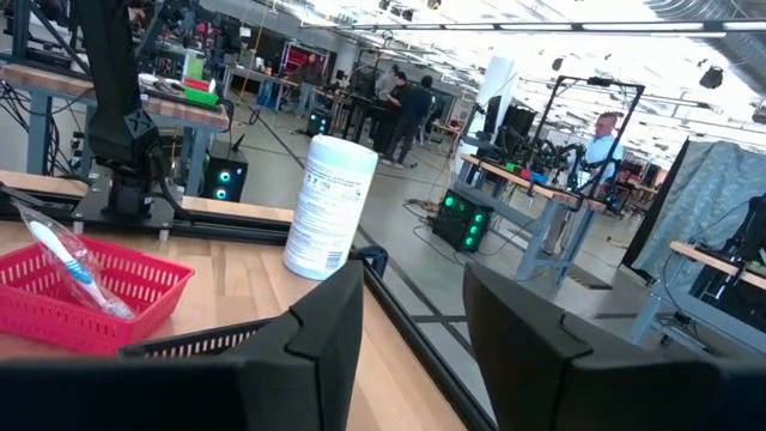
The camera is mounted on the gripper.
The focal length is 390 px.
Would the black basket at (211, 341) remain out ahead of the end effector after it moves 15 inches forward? No.
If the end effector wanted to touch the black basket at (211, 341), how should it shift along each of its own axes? Move 6.7 inches left, 7.2 inches down and 7.8 inches forward.
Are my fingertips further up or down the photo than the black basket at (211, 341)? The fingertips are further up in the photo.
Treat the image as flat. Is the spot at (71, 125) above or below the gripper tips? In the image, the spot at (71, 125) is above the gripper tips.
